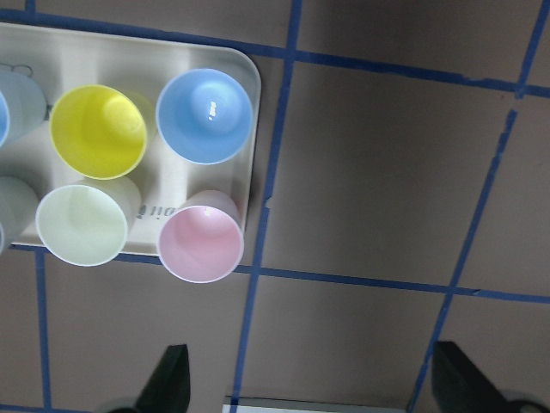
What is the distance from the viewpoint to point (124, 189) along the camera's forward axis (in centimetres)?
37.8

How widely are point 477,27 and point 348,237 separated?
9.75 inches

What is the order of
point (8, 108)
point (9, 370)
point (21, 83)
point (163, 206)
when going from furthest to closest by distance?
1. point (9, 370)
2. point (163, 206)
3. point (21, 83)
4. point (8, 108)

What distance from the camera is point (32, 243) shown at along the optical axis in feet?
1.417

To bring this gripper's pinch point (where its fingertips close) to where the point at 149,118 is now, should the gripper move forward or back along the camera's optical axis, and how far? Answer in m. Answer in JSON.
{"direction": "forward", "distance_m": 0.192}

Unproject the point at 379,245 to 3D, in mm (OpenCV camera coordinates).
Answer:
(118, 44, 462)

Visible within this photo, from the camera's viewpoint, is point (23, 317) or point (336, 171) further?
point (23, 317)

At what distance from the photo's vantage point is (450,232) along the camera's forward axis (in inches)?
18.15

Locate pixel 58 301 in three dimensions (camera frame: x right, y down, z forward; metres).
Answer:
(-0.256, 0.109, 0.466)

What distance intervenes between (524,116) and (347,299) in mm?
280

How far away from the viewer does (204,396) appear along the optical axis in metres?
0.524

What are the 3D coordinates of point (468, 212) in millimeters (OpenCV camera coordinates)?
(218, 5, 453)

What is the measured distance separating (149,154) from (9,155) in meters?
0.139

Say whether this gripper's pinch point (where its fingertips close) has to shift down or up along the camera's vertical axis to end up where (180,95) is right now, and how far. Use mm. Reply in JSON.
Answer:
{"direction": "up", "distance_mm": 154}

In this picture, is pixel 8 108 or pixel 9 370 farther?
pixel 9 370

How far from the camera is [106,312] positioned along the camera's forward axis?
47.5cm

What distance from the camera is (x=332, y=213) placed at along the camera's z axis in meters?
0.446

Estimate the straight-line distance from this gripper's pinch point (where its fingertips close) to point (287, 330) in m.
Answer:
0.349

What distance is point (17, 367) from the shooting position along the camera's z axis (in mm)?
497

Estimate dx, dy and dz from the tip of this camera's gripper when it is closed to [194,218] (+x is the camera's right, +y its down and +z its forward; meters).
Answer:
(-0.097, -0.046, 0.249)

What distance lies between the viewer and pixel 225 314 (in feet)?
1.589

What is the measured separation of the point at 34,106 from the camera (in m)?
0.359

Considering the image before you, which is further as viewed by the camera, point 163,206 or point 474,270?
point 474,270

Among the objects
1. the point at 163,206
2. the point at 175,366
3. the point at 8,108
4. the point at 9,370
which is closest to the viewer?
the point at 175,366

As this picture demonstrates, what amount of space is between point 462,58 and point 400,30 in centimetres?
7.0

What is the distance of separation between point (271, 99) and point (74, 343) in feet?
1.238

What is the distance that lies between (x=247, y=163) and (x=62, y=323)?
0.298 m
